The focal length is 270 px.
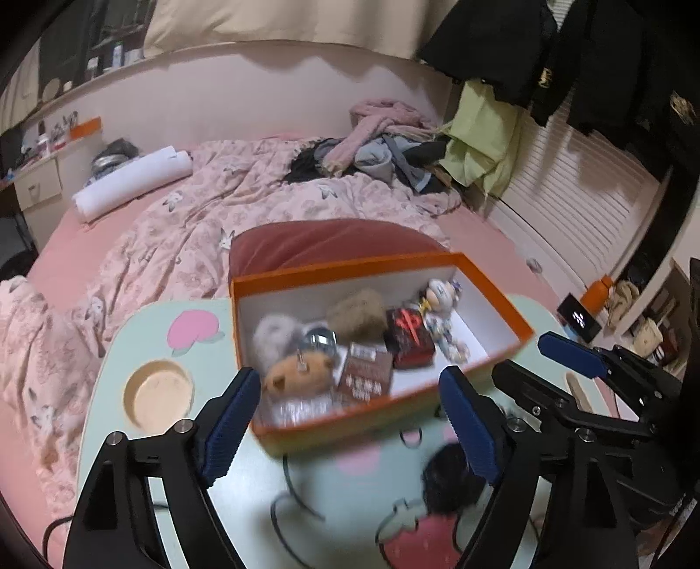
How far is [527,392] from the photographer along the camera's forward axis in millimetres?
108

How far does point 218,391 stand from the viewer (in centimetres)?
19.9

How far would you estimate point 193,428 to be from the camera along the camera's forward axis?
0.066m

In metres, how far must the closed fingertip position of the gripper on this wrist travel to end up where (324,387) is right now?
0.059

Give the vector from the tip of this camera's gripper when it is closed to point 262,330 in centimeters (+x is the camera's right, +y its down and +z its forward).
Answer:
(-6.9, -0.9, 7.6)

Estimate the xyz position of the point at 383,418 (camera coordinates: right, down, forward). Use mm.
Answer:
(23, 83, 171)

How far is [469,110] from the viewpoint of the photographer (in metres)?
0.790

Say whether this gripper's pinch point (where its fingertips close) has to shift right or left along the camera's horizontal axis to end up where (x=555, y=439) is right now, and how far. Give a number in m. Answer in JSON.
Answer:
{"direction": "right", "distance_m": 0.065}

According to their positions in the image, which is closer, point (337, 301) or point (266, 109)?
point (337, 301)

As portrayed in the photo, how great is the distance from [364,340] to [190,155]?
1.136 m

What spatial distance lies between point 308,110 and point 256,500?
137.5 centimetres

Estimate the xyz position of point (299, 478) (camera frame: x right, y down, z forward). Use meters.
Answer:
(-0.036, 0.129, 0.159)

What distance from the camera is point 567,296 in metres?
0.602

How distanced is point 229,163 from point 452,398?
3.129ft

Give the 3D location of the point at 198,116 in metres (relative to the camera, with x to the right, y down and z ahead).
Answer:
(-0.703, -0.844, 0.900)

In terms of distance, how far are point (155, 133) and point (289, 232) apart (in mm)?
1195

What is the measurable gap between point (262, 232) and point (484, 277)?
32.5 centimetres

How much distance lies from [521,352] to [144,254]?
0.739 metres

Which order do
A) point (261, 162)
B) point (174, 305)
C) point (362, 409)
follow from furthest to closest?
point (261, 162) > point (174, 305) > point (362, 409)

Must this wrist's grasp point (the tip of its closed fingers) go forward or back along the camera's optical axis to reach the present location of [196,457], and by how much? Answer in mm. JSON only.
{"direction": "back", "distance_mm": 72}

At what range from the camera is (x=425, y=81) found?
40.38 inches

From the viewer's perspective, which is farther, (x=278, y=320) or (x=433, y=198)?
(x=433, y=198)

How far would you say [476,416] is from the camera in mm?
74

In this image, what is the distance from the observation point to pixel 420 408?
196 mm

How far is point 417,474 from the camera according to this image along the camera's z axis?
169 millimetres

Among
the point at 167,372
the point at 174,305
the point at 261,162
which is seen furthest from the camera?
the point at 261,162
